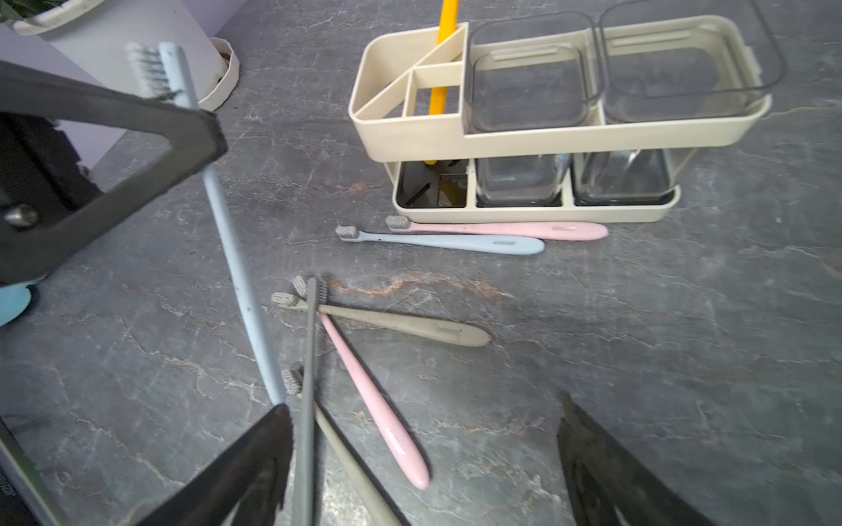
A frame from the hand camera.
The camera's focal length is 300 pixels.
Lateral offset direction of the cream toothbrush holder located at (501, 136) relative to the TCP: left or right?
The cream toothbrush holder located at (501, 136)? right.
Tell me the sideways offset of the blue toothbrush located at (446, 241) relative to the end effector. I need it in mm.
About 19 mm to the right, I think.
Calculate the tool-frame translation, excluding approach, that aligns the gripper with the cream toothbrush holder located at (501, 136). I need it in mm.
Go 45 mm to the right and 68 mm up.
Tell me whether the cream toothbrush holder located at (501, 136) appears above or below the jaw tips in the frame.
The cream toothbrush holder located at (501, 136) appears above the jaw tips in the frame.
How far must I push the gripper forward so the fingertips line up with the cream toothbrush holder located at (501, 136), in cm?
Around 12.6 cm to go.
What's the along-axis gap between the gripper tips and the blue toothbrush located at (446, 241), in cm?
17.5 cm ahead.
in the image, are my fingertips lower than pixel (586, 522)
No.
